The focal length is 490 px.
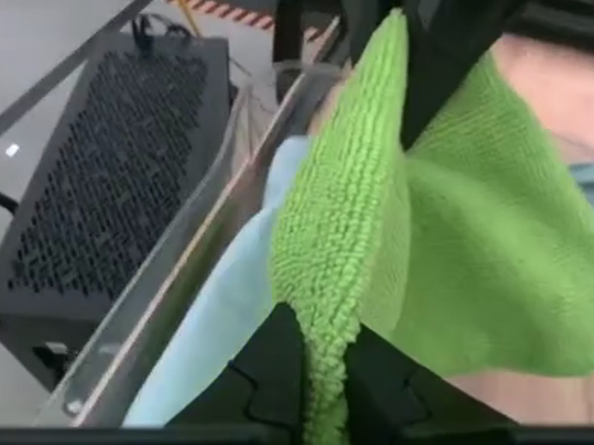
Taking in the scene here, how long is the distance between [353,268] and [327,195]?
0.065ft

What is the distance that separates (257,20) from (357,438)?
2.094 meters

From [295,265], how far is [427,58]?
7.7 centimetres

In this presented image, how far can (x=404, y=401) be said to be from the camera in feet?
0.209

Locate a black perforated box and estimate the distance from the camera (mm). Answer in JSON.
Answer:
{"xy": [102, 163], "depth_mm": 716}

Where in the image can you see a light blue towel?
(204,351)

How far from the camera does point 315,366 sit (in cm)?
8.5

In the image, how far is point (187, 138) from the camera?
0.764 metres

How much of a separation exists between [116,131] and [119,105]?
63mm

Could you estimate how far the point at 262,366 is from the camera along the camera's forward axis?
0.074 m

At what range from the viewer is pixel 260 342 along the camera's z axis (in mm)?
83

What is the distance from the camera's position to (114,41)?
2.966ft

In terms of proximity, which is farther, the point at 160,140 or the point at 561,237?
the point at 160,140

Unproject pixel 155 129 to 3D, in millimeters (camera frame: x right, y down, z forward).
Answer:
(-224, -146, 770)

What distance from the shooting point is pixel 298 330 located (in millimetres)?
89

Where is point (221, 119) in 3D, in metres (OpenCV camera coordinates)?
(-0.125, -0.168, 0.804)

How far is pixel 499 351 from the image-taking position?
7.26 inches

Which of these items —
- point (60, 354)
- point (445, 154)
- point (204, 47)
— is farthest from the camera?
point (204, 47)
